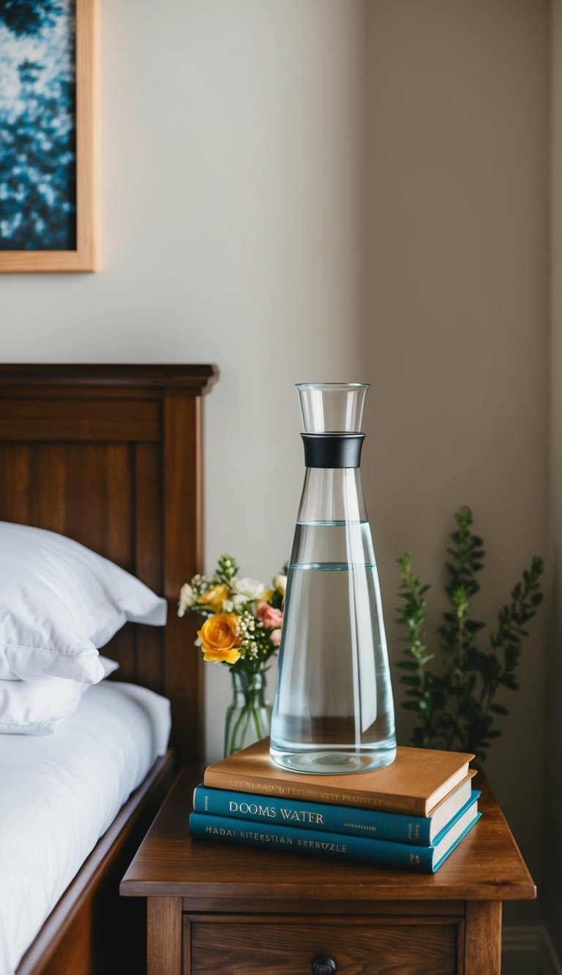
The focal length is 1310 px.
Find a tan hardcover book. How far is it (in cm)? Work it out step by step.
Position in the image: (354, 789)
Opposite edges: (206, 777), (459, 781)
Span in the image = √((459 − 206)² + (781 − 777)²) = 253 px
Actual span ≈ 19.4 cm
Depth = focal length × actual span ÷ span in the image = 1310 × 19.4 ÷ 253 = 100.5 cm
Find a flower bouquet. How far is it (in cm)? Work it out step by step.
Position in the image: (238, 641)
Opposite edges: (227, 555), (252, 740)
Span in the image = √((252 − 227)² + (740 − 555)²) = 187 px
Actual span ≈ 17.3 cm
Depth = focal length × actual span ÷ span in the image = 1310 × 17.3 ÷ 187 = 121.2 cm
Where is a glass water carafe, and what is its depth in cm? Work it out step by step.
Position in the image: (332, 605)
Opposite edges: (332, 383), (332, 772)
Span in the image = 772 − 383 = 389 px
Actual span ≈ 30.8 cm
Depth = focal length × actual span ÷ span in the image = 1310 × 30.8 ÷ 389 = 103.7 cm
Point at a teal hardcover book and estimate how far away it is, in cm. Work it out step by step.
Position in the image: (336, 842)
Opposite edges: (189, 833), (456, 845)
Span in the image = √((456 − 189)² + (845 − 833)²) = 267 px
Actual span ≈ 20.2 cm
Depth = focal length × actual span ÷ span in the image = 1310 × 20.2 ÷ 267 = 99.1 cm
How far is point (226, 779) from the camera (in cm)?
102.0
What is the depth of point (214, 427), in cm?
137.2
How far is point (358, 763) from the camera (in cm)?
102.3
